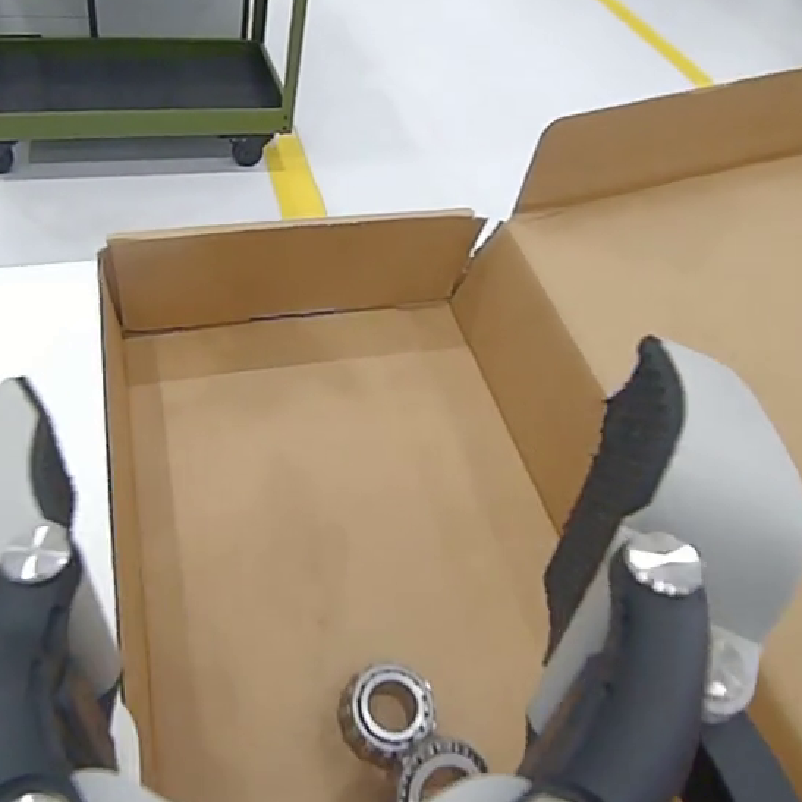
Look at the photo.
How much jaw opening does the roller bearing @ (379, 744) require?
I'd put it at 3.7 centimeters.
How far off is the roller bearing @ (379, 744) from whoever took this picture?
Roughly 26.0 centimeters.
